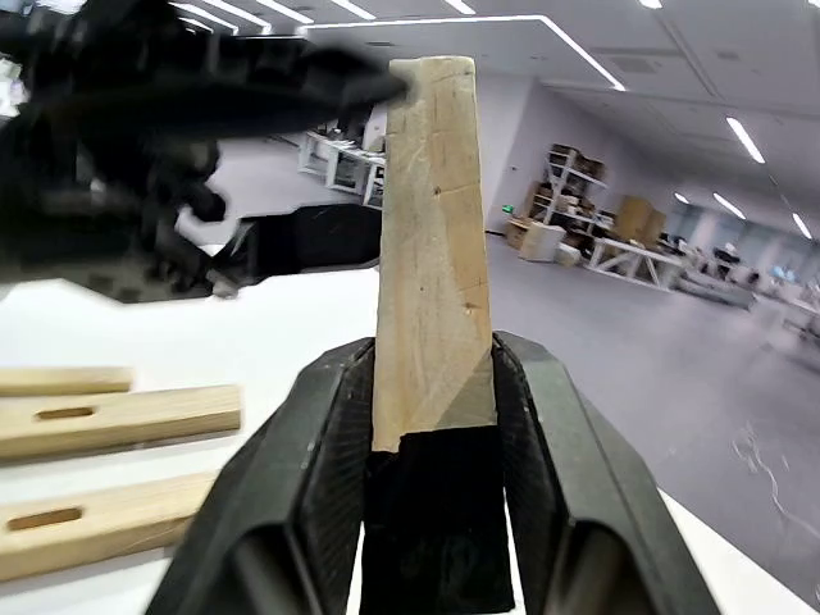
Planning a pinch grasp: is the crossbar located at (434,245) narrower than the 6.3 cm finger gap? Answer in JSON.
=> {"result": true}
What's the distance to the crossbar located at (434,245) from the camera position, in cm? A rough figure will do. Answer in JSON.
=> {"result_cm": 10}
